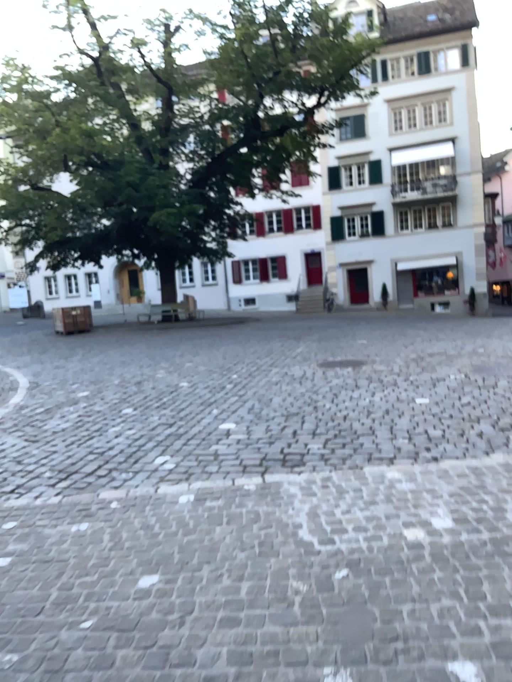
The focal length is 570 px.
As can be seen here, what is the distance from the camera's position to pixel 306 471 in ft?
13.5

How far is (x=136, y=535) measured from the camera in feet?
10.4

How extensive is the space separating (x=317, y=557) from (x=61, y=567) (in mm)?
1265

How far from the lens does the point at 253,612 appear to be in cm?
234

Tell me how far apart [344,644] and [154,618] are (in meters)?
0.78

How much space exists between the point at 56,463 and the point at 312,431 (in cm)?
213

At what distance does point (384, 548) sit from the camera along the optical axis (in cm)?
283

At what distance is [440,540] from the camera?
113 inches

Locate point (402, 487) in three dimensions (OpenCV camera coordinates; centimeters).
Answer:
(94, 98, 365)

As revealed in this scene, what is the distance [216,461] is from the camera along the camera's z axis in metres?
4.47

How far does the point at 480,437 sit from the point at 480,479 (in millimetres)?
611

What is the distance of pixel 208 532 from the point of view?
3139 millimetres

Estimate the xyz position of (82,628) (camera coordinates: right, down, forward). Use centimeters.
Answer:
(-69, 119, 230)

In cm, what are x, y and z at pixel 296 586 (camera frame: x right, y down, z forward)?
(18, 111, 252)

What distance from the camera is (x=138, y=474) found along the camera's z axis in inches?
169

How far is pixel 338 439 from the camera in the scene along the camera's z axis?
4.63 metres
